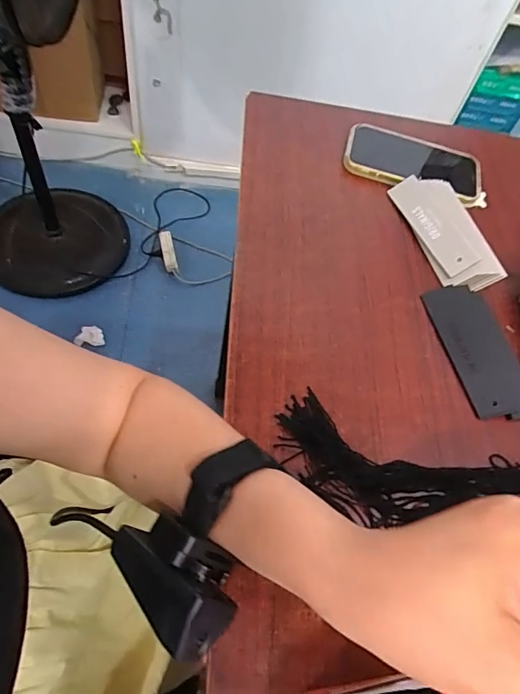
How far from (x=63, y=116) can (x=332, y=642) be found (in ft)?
5.609

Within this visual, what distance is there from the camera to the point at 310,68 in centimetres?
132.0

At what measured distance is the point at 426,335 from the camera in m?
0.423

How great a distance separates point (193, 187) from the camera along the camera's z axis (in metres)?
1.578

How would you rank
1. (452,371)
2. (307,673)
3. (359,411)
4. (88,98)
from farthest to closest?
(88,98) > (452,371) > (359,411) > (307,673)

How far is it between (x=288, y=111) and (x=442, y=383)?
0.375m

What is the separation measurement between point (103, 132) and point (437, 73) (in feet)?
3.358

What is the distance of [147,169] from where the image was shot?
157.0cm

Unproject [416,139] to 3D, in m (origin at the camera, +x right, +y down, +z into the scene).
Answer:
(0.190, -0.252, 0.555)

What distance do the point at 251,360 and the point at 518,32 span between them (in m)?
1.338

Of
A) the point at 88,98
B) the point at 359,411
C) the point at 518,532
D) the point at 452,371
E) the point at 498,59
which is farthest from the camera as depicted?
the point at 88,98

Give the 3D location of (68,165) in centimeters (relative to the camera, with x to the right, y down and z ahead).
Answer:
(-63.4, -60.1, 151.6)

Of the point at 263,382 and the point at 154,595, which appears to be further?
the point at 263,382

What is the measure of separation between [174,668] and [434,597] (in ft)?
1.362

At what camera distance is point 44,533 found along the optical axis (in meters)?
0.384

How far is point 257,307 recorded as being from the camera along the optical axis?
1.312 ft

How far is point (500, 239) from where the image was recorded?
507mm

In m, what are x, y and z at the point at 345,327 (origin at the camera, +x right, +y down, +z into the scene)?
(0.076, -0.018, 0.407)

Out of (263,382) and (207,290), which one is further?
(207,290)

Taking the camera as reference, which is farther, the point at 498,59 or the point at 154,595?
the point at 498,59

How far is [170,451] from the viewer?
0.848 feet

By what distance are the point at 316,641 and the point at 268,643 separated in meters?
0.029

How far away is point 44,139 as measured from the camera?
1.479 metres
